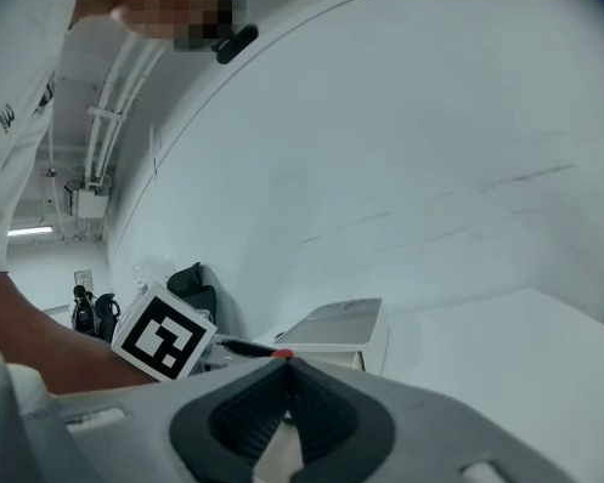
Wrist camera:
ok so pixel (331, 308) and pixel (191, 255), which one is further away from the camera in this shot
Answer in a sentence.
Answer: I think pixel (191, 255).
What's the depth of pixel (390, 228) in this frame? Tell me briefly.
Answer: Estimated at 54.0 centimeters.
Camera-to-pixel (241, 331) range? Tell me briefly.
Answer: Around 84.7 centimeters.
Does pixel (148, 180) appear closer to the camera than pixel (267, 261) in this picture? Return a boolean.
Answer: false
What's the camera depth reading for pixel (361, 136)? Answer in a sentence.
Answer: It's 57.5 centimeters away.
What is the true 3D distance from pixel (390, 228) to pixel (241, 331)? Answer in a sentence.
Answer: That's roughly 83.5 centimeters.
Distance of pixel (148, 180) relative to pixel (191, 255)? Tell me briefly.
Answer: Roughly 105.9 centimeters in a straight line.
